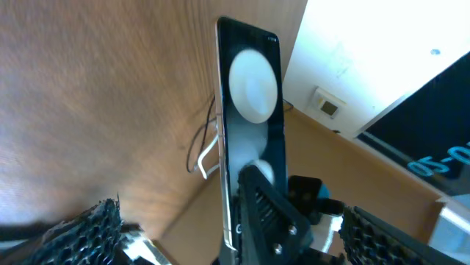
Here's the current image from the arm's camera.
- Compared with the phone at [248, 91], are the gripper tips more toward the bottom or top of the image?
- bottom
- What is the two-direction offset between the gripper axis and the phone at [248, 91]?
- right by 10mm, up by 22mm
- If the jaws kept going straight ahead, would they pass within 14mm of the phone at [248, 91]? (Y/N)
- N
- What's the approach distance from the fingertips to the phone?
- ~99mm
